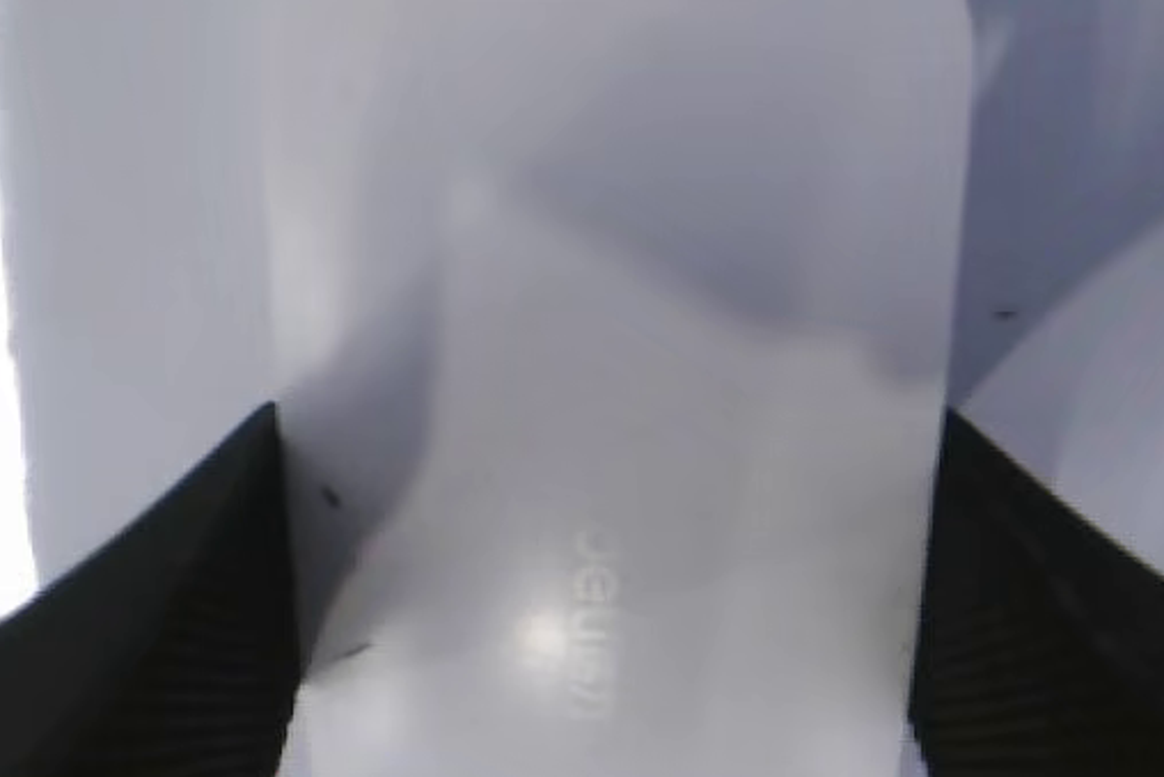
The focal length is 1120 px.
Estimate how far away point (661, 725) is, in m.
0.112
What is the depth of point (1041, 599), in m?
0.081
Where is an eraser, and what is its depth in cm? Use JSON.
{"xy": [619, 367], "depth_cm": 10.0}
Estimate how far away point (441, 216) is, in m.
0.097
